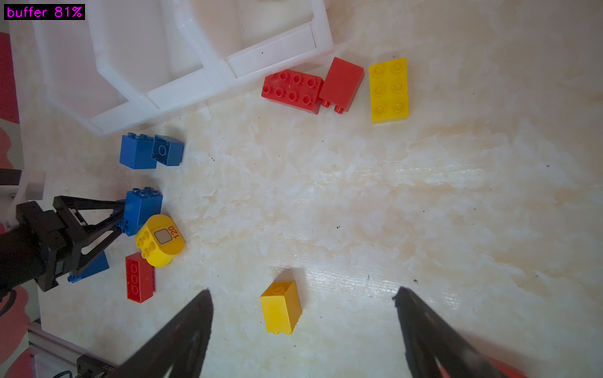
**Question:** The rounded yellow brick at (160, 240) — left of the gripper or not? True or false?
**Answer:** True.

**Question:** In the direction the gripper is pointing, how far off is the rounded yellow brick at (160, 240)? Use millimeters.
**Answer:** 161 millimeters.

